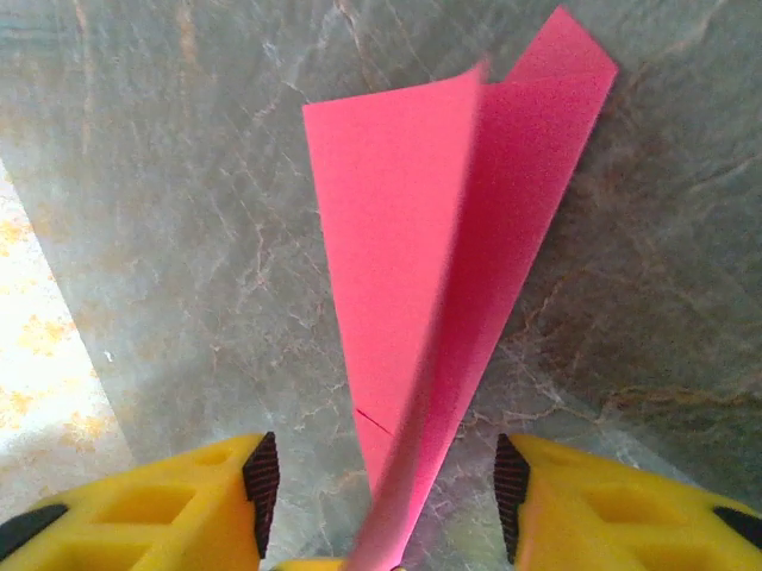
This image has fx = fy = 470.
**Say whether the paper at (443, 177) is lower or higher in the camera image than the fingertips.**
Higher.

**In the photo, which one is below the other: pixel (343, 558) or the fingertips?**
Pixel (343, 558).

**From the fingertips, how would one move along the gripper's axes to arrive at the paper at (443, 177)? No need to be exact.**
12 mm right, 49 mm up, 30 mm forward.

